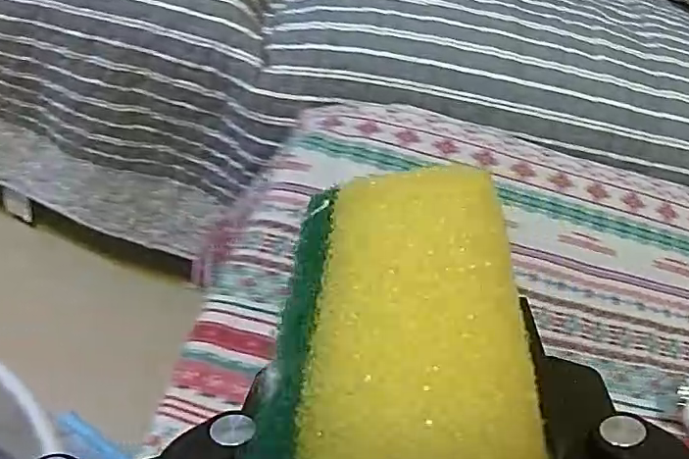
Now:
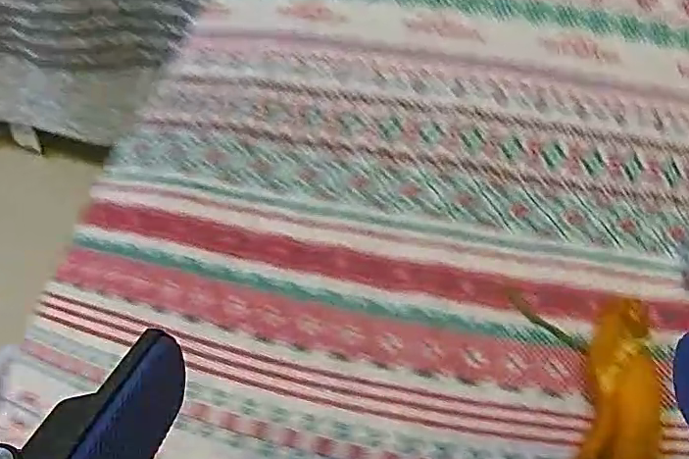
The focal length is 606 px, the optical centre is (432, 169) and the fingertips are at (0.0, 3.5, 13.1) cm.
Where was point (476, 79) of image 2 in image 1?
[512, 260]
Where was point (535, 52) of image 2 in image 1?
[555, 243]
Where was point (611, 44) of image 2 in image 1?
[608, 240]
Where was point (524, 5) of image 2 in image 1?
[547, 203]
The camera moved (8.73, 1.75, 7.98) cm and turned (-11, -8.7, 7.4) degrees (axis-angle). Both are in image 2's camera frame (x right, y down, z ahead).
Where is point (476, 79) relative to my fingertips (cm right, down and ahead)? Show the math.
Same point in image 1: (512, 260)
Lens distortion: small
Corrected for the turn = (512, 260) rotated by (11, 8.7, -7.4) degrees = (611, 127)
Shift in x = 611 - 476 = 135 px
Pixels from centre = 611 - 432 = 179 px
Depth = (focal length × move right - pixels from centre × move ahead) / shift = (606 × 8.73 - 179 × 7.98) / 135 = (5290.38 - 1428.42) / 135 = 3861.96 / 135 = 28.6 cm
Right of the camera = (x - centre x) × depth / focal length = (476 - 432) × 28.6 / 606 = 2.1 cm
Down from the camera = (y - centre y) × depth / focal length = (79 - 169) × 28.6 / 606 = -4.2 cm
From the fingertips = (right, down, depth) - fingertips = (2.1, -4.2, 28.6) - (0.0, 3.5, 13.1) = (2.1, -7.7, 15.5) cm
Between the fingers? no
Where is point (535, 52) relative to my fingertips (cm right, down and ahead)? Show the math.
Same point in image 1: (555, 243)
Lens distortion: small
Corrected for the turn = (555, 243) rotated by (11, 8.7, -7.4) degrees = (656, 104)
Shift in x = 656 - 535 = 121 px
Pixels from centre = 656 - 432 = 224 px
Depth = (focal length × move right - pixels from centre × move ahead) / shift = (606 × 8.73 - 224 × 7.98) / 121 = (5290.38 - 1787.52) / 121 = 3502.86 / 121 = 28.9 cm
Right of the camera = (x - centre x) × depth / focal length = (535 - 432) × 28.9 / 606 = 4.9 cm
Down from the camera = (y - centre y) × depth / focal length = (52 - 169) × 28.9 / 606 = -5.6 cm
From the fingertips = (right, down, depth) - fingertips = (4.9, -5.6, 28.9) - (0.0, 3.5, 13.1) = (4.9, -9.1, 15.8) cm
Between the fingers? no
